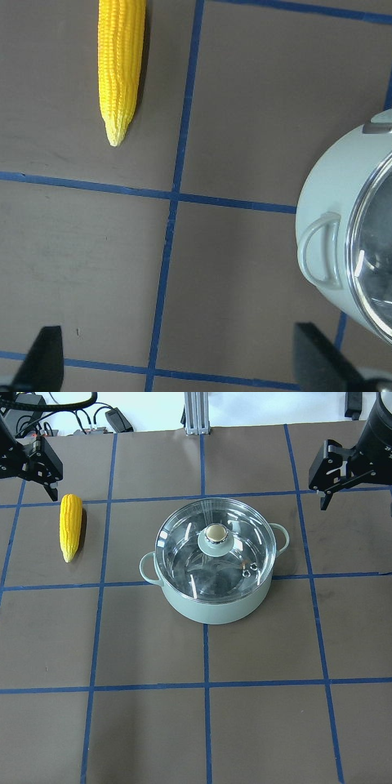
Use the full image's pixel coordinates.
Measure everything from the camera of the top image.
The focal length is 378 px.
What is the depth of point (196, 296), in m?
0.488
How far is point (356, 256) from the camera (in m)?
0.349
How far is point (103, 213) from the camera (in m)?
0.474
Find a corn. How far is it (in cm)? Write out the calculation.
Location: (120, 58)
Endpoints: (98, 72), (140, 73)
Apparent span = √((140 − 98)² + (73 − 72)²) = 42 px
Physical span ≈ 4.7 cm
Depth = focal length × physical span / apparent span = 378 × 4.7 / 42 = 42.3 cm
